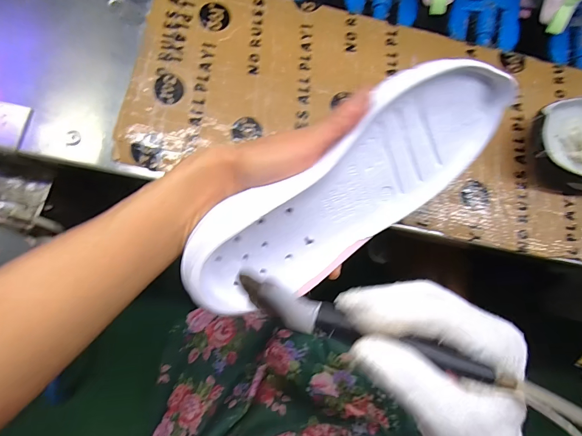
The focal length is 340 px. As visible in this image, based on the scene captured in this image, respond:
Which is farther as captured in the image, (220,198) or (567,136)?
(567,136)

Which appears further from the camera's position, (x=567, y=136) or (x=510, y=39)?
(x=510, y=39)

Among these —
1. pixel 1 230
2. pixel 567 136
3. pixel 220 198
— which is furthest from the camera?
pixel 1 230

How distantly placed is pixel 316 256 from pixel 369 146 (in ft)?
0.314

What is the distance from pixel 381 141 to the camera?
0.817ft

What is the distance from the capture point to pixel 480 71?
22.9 centimetres

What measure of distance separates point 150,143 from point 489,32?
1.406 ft

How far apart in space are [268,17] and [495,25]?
0.953 ft

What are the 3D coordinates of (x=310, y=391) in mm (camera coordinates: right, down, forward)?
(22, 187, 366)

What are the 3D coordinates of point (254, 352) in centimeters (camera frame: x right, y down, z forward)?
(-4.4, 16.8, 43.0)

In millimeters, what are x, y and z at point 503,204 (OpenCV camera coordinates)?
(233, -15, 353)

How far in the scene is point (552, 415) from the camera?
0.165m

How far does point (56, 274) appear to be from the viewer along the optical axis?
20.6cm

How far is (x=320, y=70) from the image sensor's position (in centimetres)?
36.4

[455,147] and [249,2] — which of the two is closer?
[455,147]

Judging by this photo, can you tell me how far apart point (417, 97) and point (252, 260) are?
0.556 ft

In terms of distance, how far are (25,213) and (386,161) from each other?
377mm

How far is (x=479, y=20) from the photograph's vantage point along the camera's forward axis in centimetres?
41.5

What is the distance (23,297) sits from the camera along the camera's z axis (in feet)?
0.654

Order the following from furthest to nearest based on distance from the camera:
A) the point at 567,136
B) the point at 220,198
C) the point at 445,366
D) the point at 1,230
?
the point at 1,230 > the point at 567,136 > the point at 220,198 > the point at 445,366

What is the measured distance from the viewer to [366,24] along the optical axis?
370 mm

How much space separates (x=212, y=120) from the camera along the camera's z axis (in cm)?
35.5
